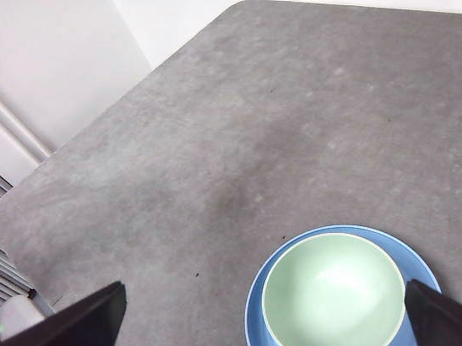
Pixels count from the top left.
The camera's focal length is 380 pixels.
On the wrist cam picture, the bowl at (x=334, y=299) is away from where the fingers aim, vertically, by 176 millimetres down.
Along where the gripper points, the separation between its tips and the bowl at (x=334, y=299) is 242 millimetres.
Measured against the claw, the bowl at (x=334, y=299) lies right.
